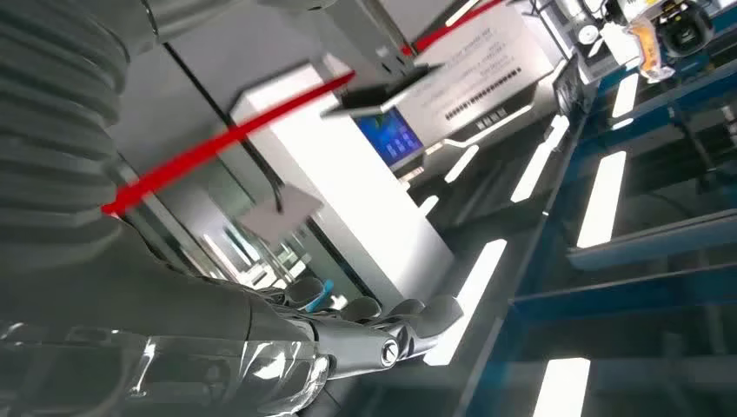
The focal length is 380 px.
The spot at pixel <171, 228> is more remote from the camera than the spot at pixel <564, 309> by 0.75 m.
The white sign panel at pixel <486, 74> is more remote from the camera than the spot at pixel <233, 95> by 2.71 m.
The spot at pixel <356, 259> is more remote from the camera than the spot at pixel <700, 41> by 2.05 m.
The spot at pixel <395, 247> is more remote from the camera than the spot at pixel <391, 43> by 2.24 m.
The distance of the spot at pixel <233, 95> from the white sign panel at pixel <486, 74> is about 4.38 m.
